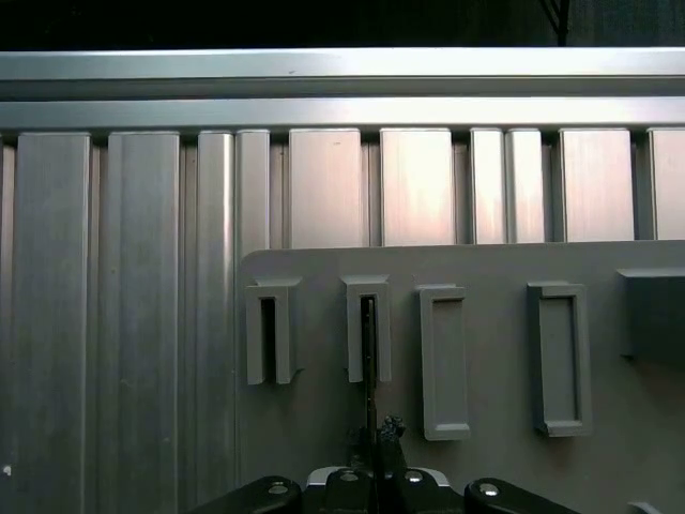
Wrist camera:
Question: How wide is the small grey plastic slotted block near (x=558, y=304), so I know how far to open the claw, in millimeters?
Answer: 21 millimeters

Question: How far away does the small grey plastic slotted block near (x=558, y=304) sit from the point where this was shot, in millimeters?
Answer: 167 millimeters

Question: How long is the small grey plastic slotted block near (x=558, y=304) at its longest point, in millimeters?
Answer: 59 millimeters

